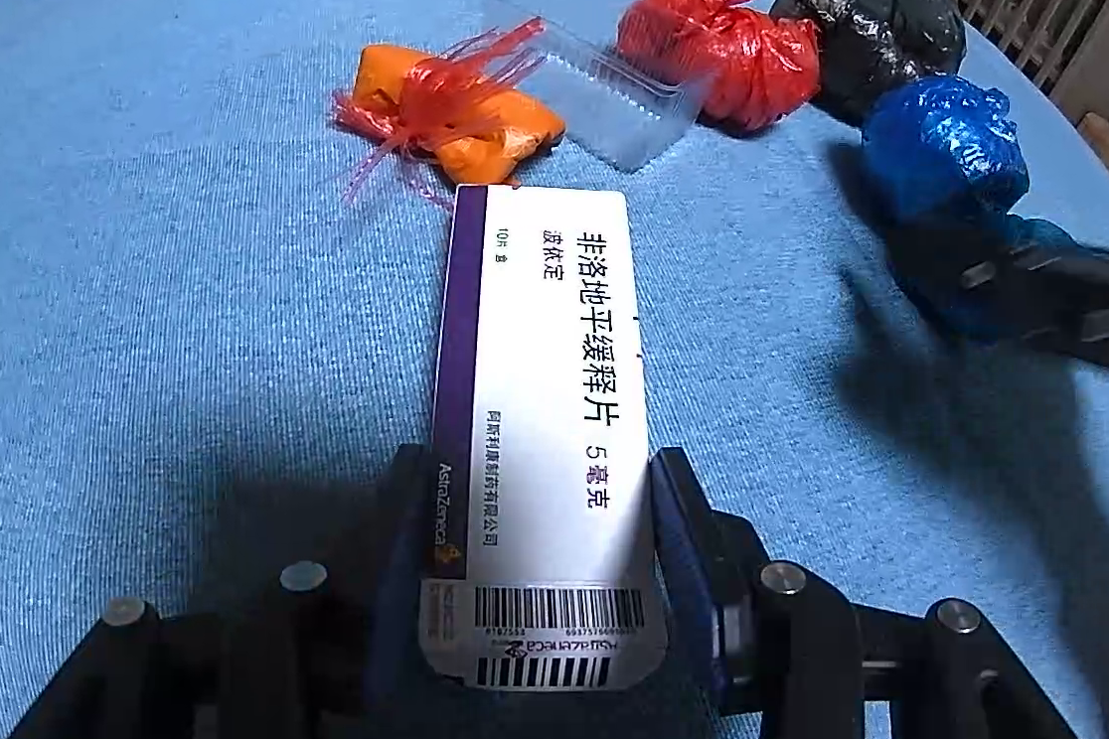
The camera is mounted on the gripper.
Query: Suppose a fan blew on the blue bag at (945, 151) from the side that faces the centre of the picture. Which way would it get pushed, right or left?
Result: Right
Query: I want a half-size crop that includes the part of the red bag at (721, 49). Which half do I discard, left or right?
Result: Left
Query: If someone accidentally deleted half the image and the part of the blue bag at (945, 151) survived, which half went, right or left?
Result: Left
